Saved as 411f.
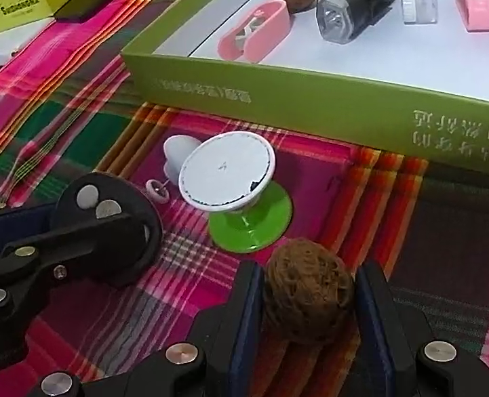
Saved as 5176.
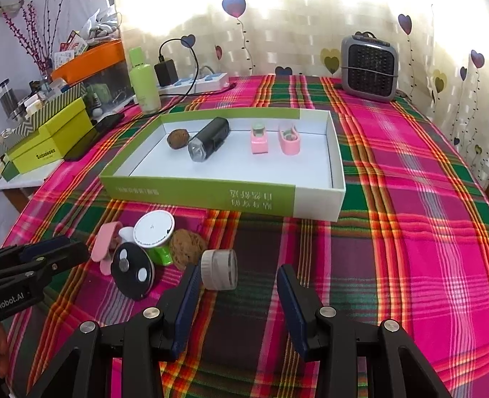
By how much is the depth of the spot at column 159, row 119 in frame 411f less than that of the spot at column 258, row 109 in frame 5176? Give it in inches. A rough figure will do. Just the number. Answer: 2
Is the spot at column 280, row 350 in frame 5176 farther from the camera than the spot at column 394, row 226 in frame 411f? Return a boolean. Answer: false
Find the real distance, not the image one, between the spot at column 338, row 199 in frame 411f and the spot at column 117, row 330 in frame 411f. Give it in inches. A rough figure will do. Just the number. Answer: 4
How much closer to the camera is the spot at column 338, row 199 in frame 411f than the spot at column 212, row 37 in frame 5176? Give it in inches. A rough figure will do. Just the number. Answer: 13
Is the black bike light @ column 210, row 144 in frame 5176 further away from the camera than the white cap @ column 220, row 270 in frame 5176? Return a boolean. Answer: true
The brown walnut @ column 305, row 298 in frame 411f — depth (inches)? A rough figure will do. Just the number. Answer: 4
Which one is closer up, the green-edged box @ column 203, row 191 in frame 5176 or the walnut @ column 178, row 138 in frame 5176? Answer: green-edged box
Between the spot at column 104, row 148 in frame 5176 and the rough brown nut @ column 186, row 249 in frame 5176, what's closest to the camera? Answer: rough brown nut @ column 186, row 249 in frame 5176
